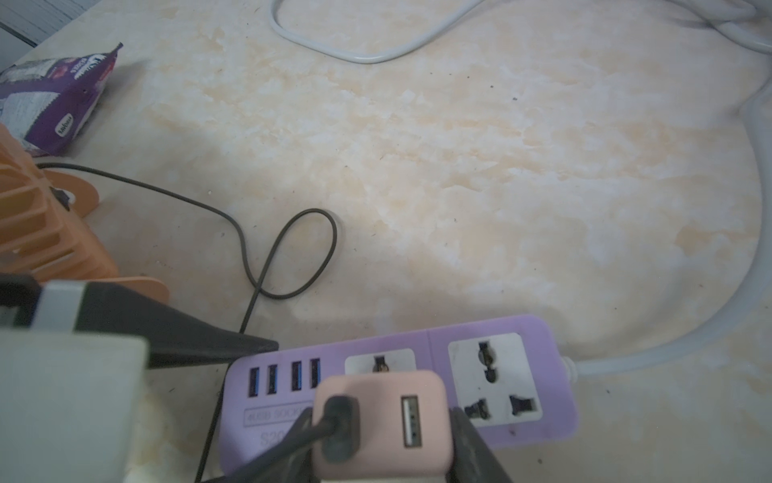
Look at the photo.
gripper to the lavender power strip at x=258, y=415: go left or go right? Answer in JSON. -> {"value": "left"}
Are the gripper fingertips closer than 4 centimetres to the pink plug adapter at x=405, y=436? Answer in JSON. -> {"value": true}
